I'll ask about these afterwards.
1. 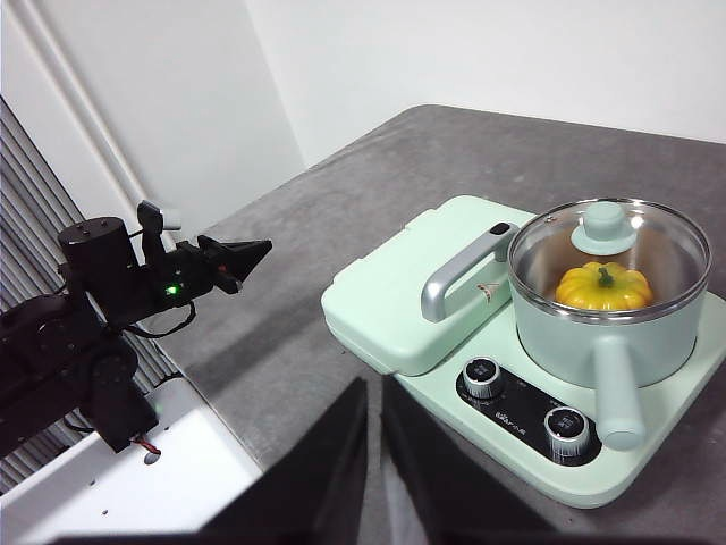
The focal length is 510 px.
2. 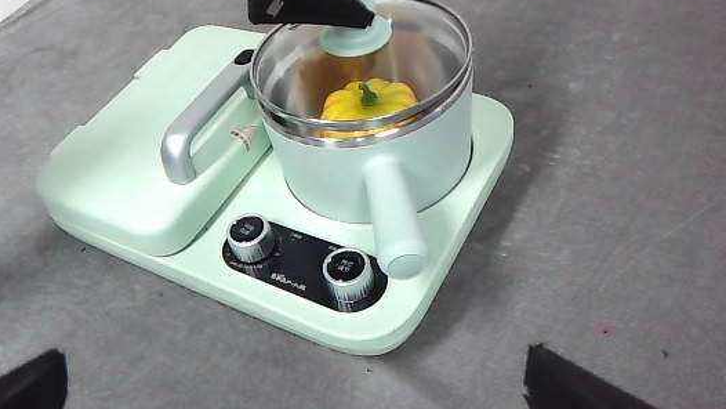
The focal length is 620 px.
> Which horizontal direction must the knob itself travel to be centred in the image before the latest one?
left
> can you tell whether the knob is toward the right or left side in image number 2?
left
